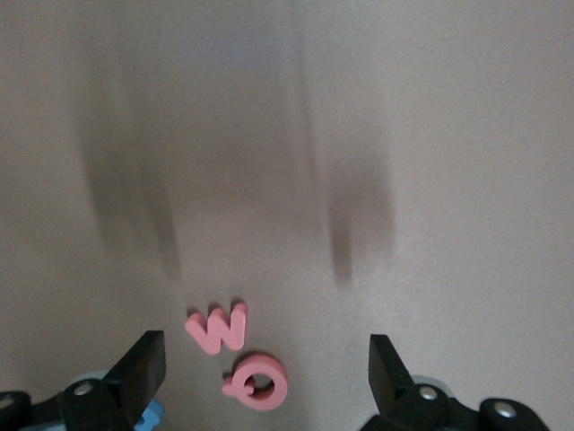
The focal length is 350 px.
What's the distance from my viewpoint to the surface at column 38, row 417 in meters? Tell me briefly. Estimated at 0.099 m.
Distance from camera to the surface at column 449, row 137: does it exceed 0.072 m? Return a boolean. True
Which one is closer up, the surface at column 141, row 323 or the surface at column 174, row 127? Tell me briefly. Should be the surface at column 174, row 127.
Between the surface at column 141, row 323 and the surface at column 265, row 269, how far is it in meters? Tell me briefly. 0.084 m
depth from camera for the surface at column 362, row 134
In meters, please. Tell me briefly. Looks like 0.173 m.
